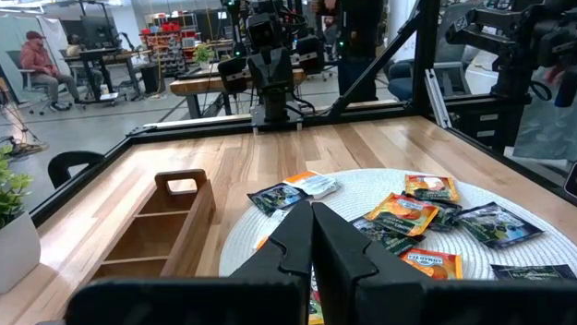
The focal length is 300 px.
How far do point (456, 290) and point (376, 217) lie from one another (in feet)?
1.133

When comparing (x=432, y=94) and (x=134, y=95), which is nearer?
(x=432, y=94)

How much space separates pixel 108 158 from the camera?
628 millimetres

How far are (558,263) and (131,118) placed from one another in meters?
3.786

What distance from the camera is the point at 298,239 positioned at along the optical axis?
0.240ft

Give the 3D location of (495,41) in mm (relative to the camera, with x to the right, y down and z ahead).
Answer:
(463, -272, 666)

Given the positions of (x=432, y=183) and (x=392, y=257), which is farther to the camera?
(x=432, y=183)

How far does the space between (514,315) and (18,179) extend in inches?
16.61

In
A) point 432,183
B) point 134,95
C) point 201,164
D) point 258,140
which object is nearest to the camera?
point 432,183

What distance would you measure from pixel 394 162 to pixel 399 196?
5.06 inches

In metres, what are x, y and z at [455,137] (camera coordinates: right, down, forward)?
(0.336, -0.051, 0.597)

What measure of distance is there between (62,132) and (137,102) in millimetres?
1188

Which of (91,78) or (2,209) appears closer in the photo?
(2,209)

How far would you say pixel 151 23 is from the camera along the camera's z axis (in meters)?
3.978

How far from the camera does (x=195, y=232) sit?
340mm

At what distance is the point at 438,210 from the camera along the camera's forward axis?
364 millimetres

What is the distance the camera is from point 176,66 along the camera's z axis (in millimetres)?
3949

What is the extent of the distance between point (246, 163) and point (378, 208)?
27.8 cm

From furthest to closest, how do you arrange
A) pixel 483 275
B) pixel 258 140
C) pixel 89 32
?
pixel 89 32 → pixel 258 140 → pixel 483 275

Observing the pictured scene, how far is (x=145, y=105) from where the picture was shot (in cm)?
392.8

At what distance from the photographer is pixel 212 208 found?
42.5 cm

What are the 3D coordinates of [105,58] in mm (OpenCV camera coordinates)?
(-2411, -1368, 3925)

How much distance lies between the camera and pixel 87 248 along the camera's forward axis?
0.375 m
